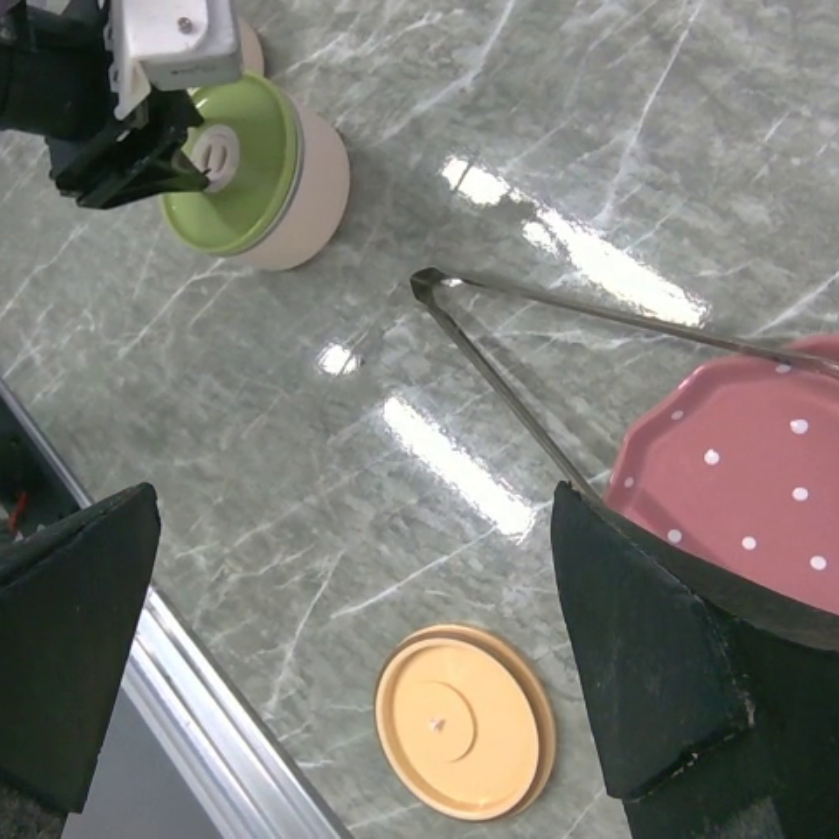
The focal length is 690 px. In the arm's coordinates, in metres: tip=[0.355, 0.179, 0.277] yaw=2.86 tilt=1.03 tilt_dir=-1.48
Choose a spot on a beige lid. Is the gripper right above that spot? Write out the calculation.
Beige lid: at (464, 712)
Spot straight below the gripper: (612, 473)
Offset right in the image ≈ -0.090 m
Offset up in the image ≈ -0.143 m
Image right, in the arm's axes = (cos(yaw), sin(yaw)) = (cos(2.86), sin(2.86)) = (-0.961, 0.278)
Image up, in the arm's axes = (-sin(yaw), cos(yaw)) = (-0.278, -0.961)
Move = offset right * image right + offset up * image up = -0.090 * (-0.961, 0.278) + (-0.143) * (-0.278, -0.961) = (0.126, 0.112) m
Target = tip + move = (0.355, 0.179) + (0.126, 0.112) = (0.481, 0.291) m
Length of the move = sqrt(0.126^2 + 0.112^2) = 0.169 m
Lined up (within 0.02 m)? 0.169 >= 0.02, so no
